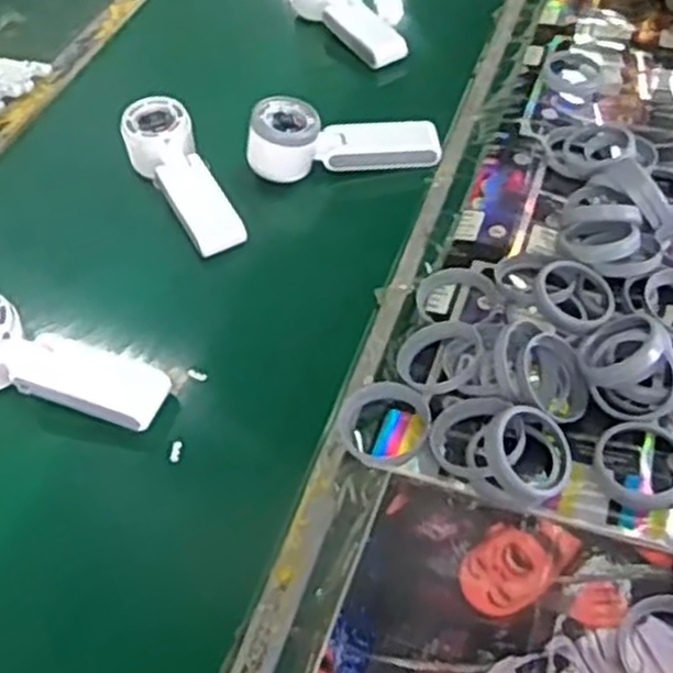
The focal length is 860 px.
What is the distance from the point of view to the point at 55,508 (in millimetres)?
581

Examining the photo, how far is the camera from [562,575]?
0.496 meters

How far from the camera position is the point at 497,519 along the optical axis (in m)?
0.526

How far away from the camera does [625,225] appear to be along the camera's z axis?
0.626m

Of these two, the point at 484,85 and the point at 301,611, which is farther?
the point at 484,85

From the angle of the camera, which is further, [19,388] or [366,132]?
[366,132]

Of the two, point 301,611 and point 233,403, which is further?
point 233,403

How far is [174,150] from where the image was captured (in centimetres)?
73.4

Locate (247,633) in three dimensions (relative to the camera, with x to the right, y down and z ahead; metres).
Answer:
(-0.049, 0.167, 0.495)

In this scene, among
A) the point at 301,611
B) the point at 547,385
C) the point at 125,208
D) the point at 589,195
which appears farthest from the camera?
the point at 125,208

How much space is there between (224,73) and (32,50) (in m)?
0.210

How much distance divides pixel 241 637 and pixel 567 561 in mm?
193

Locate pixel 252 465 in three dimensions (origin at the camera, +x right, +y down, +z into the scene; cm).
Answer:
(-5.7, 8.8, 59.7)

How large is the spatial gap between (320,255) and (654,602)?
0.374 metres

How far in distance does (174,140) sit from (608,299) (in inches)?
15.21

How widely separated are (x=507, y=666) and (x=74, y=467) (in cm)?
30.9

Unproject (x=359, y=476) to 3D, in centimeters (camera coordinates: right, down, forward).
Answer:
(1.5, 8.8, 54.5)

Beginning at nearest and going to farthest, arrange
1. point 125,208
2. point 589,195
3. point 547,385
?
point 547,385 → point 589,195 → point 125,208

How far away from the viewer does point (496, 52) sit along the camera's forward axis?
831 millimetres

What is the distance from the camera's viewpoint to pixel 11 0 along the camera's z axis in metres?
0.969

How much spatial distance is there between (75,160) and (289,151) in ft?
0.680

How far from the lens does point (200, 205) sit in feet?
2.316

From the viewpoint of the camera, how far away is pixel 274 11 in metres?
0.936
